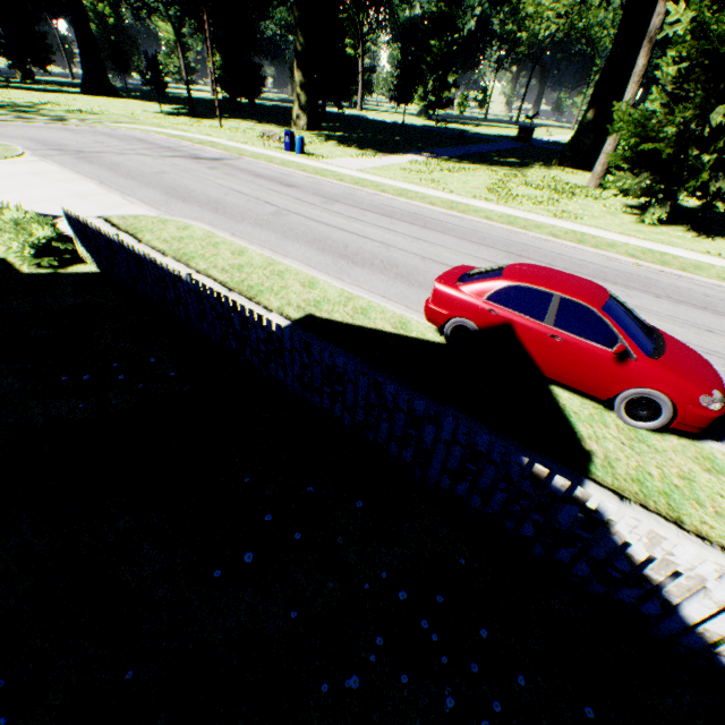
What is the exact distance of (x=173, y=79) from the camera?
256 ft

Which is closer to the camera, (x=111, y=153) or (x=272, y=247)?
(x=272, y=247)

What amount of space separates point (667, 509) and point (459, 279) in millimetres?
4615

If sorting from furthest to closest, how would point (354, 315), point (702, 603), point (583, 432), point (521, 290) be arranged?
point (354, 315), point (521, 290), point (583, 432), point (702, 603)

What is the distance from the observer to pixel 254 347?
5.74 m

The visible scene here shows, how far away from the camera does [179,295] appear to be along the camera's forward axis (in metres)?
6.55

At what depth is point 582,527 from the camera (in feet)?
11.3

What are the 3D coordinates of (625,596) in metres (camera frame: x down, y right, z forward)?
(2.26, 2.54, 3.50)

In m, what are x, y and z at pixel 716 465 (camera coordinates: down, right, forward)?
(1.49, 5.13, 5.26)

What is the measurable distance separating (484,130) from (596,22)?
46.5 m

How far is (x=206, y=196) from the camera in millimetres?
14508

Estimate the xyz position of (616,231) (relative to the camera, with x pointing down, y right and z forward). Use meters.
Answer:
(-5.60, 10.88, 15.51)

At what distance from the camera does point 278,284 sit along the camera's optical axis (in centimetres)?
867

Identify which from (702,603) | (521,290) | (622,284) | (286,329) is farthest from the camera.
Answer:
(622,284)

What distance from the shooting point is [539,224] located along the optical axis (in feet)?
49.1

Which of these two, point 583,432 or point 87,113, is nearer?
point 583,432

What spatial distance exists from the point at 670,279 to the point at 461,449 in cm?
1203

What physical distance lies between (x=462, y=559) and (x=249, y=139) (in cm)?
3261

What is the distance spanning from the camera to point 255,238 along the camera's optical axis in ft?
37.2

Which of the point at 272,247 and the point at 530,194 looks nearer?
the point at 272,247

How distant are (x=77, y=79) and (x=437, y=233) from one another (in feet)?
357

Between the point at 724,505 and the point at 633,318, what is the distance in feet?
9.57

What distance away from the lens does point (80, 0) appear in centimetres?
4331
